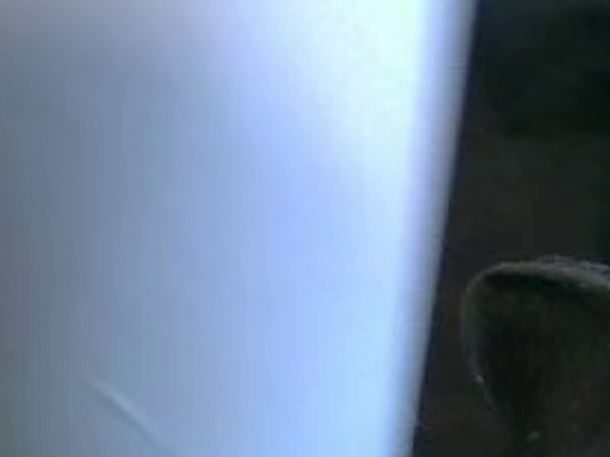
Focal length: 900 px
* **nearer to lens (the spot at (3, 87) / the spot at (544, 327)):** the spot at (3, 87)
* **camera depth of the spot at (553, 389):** 89 mm
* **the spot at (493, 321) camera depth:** 98 mm
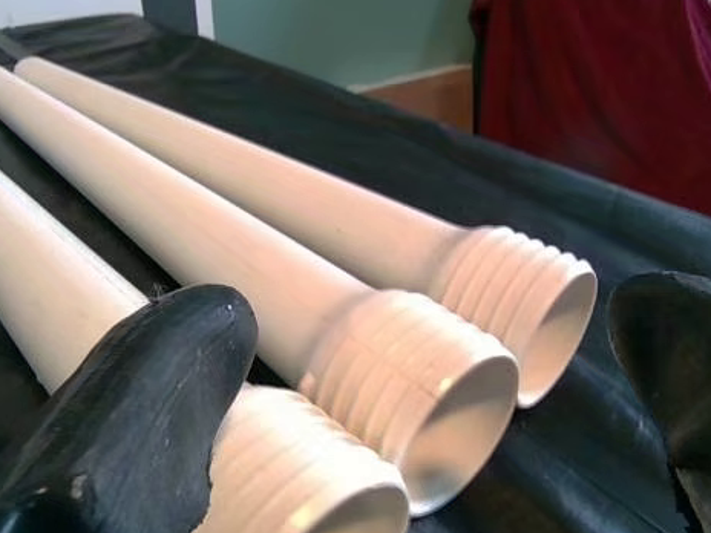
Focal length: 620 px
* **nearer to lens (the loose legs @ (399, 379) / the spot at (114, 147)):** the loose legs @ (399, 379)
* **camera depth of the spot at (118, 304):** 165 mm
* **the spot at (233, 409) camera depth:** 108 mm
